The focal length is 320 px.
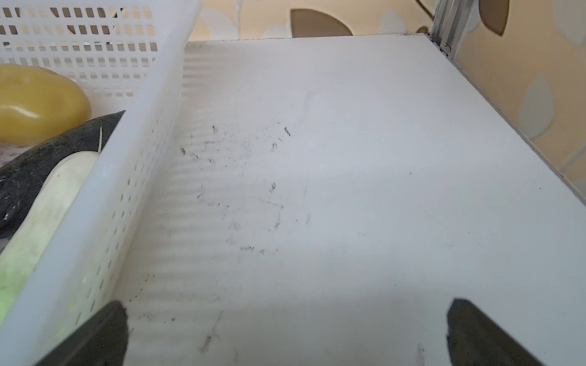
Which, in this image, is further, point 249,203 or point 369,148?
point 369,148

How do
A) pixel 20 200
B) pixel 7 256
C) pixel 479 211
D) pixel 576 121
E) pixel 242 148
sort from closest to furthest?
pixel 7 256
pixel 20 200
pixel 479 211
pixel 242 148
pixel 576 121

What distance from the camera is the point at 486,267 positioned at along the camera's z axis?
22.3cm

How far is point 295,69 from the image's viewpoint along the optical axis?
15.06 inches

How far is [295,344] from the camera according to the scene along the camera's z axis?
0.19 m

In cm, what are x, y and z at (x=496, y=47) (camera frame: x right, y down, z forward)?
(27.1, -17.0, 41.3)

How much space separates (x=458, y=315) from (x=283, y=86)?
0.30 meters

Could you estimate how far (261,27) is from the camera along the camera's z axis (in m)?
0.46

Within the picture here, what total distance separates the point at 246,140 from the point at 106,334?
0.22m

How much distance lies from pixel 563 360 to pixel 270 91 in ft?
0.98

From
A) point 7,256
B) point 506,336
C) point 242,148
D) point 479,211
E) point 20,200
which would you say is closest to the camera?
point 506,336

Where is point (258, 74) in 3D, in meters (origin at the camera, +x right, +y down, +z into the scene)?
(-0.042, -0.123, 0.371)

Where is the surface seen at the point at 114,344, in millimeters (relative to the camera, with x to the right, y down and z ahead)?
(-49, 41, 94)

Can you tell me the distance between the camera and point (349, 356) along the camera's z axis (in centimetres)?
18.5

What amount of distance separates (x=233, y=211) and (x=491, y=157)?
0.23 meters

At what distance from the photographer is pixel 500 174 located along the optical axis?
278 millimetres

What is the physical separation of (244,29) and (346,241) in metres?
0.36

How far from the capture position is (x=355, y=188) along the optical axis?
26.2 cm

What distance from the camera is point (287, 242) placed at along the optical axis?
22.8cm

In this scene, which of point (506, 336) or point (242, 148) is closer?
point (506, 336)

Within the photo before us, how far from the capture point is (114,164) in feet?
0.49

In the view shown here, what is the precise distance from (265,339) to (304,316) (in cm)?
2.5

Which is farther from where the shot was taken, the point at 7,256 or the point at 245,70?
the point at 245,70
